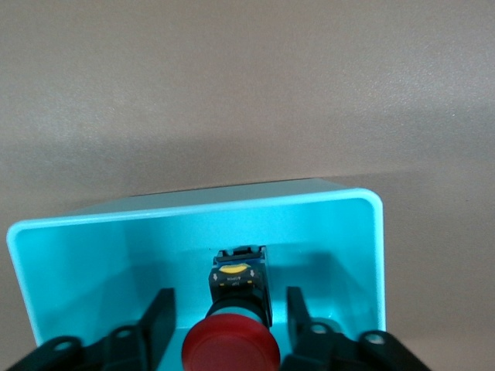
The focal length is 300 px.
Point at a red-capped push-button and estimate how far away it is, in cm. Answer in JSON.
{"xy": [231, 349], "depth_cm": 10.7}
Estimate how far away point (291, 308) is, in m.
0.13
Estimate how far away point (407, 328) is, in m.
0.19
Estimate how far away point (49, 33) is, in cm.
16.8
